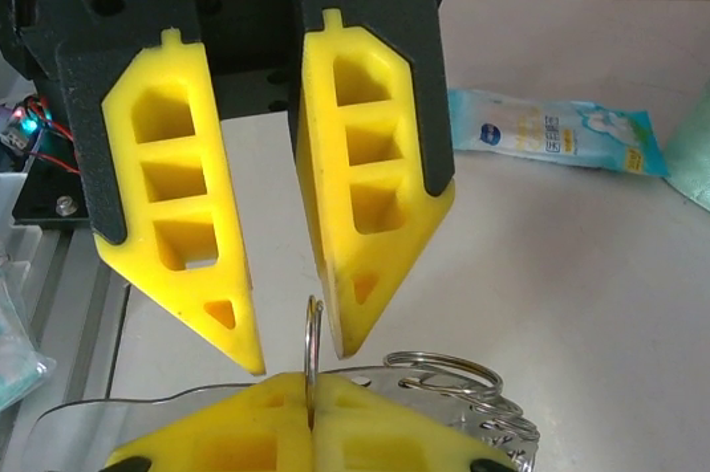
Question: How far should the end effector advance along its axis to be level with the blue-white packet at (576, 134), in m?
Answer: Approx. 0.321 meters

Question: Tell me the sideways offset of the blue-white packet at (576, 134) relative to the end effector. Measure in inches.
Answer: Right 8.2 inches

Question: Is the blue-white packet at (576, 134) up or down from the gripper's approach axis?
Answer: Down

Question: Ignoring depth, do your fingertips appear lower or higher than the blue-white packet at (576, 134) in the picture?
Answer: Lower

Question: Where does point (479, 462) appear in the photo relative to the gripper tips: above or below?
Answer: Below

